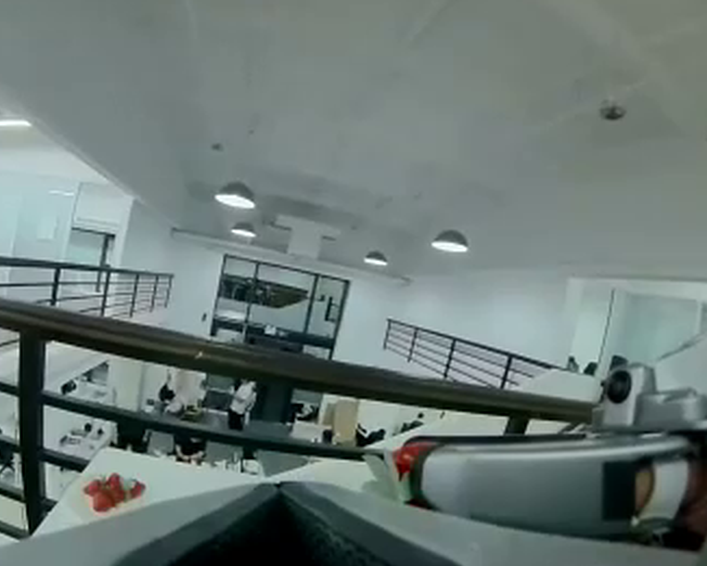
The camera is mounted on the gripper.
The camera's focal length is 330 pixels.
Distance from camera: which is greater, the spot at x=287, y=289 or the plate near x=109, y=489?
The spot at x=287, y=289.
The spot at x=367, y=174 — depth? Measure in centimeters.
550.5 centimeters.
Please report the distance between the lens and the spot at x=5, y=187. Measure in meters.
3.531 meters.
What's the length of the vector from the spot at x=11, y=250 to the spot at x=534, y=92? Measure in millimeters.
7467 millimeters.
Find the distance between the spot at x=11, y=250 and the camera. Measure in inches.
140.0 inches.
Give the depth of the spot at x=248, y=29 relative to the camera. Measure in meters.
2.798 meters.
